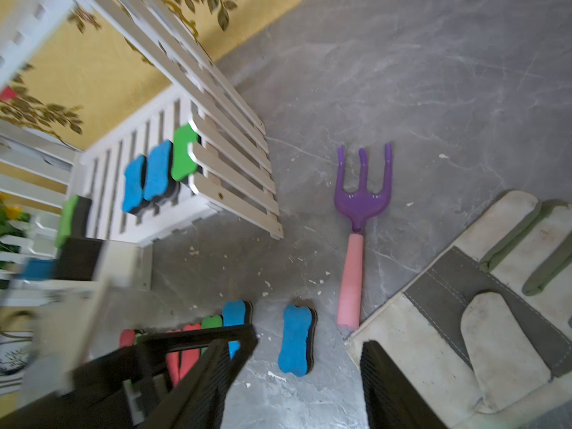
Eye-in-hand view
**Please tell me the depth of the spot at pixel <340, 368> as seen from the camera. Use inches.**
10.8 inches

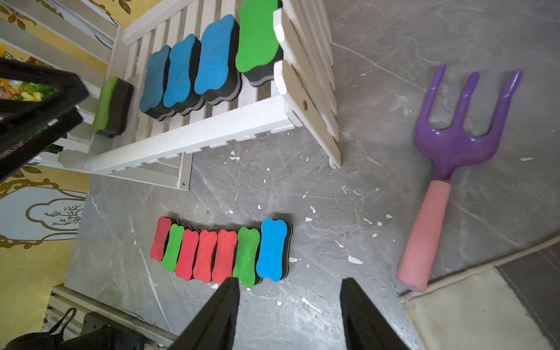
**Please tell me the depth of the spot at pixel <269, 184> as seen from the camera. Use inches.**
11.9 inches

